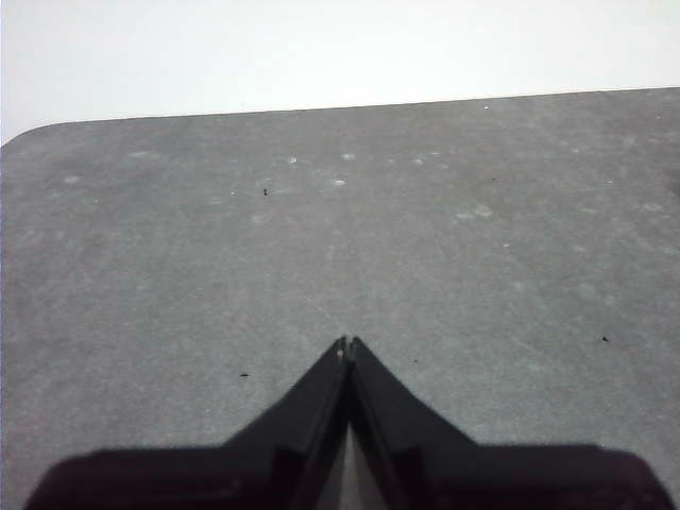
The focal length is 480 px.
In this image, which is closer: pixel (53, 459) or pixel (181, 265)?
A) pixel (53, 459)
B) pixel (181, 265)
A) pixel (53, 459)
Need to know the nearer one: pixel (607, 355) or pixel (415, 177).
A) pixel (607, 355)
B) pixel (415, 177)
A) pixel (607, 355)
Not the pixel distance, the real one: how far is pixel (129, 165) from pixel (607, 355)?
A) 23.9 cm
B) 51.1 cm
B) 51.1 cm
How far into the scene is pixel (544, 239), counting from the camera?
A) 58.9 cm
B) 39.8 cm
B) 39.8 cm
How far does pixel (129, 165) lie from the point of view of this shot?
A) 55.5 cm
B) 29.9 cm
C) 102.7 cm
A) 55.5 cm
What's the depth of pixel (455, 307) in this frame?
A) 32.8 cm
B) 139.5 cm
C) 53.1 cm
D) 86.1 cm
A) 32.8 cm
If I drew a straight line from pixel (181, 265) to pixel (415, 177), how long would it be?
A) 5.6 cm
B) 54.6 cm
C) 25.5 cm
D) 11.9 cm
C) 25.5 cm
